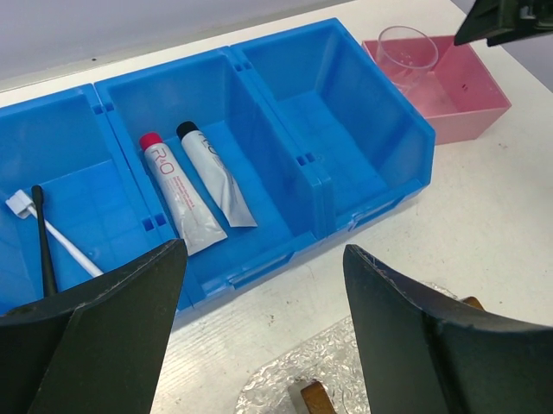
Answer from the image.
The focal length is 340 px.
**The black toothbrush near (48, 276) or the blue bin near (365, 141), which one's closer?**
the black toothbrush

